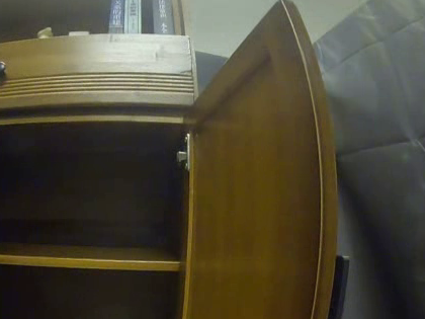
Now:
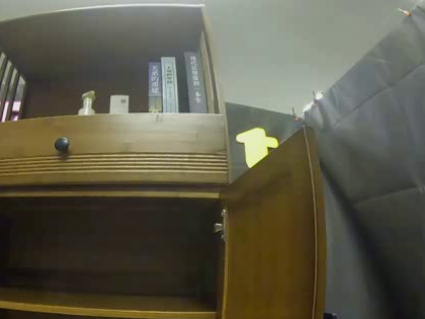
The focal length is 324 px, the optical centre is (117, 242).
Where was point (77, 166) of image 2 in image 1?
[15, 91]
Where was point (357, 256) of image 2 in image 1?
[343, 214]
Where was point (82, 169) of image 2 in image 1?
[21, 94]
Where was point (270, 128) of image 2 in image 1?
hidden
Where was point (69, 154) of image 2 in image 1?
[7, 79]
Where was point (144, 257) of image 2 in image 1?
[103, 205]
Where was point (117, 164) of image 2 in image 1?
[61, 86]
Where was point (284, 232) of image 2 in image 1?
[265, 132]
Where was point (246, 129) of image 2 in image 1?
hidden
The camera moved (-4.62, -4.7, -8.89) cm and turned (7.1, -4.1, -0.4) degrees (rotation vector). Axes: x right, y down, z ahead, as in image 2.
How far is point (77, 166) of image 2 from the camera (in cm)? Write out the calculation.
In image 1: (15, 91)
Lens distortion: too large to triangulate
Estimated depth: about 51.1 cm
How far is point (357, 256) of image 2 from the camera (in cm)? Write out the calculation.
In image 1: (343, 214)
Lens distortion: too large to triangulate
Estimated depth: about 87.6 cm
